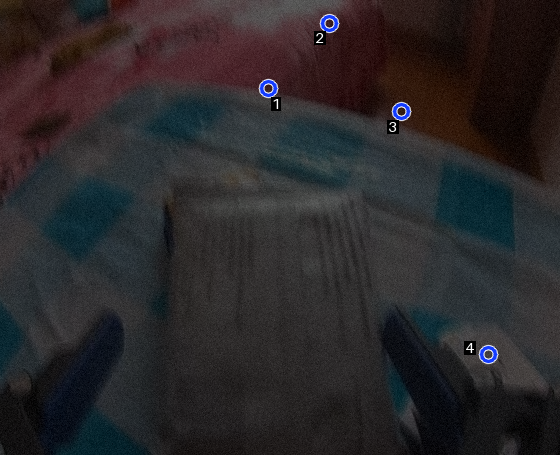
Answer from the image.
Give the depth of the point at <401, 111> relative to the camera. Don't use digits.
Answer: One hundred twenty-eight centimetres
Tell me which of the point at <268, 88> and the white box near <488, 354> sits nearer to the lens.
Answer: The white box near <488, 354>
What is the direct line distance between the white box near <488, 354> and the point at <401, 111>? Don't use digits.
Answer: One hundred thirty-eight centimetres
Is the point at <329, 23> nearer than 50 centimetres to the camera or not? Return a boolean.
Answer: False
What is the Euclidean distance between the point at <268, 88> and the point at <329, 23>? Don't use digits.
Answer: Forty-four centimetres
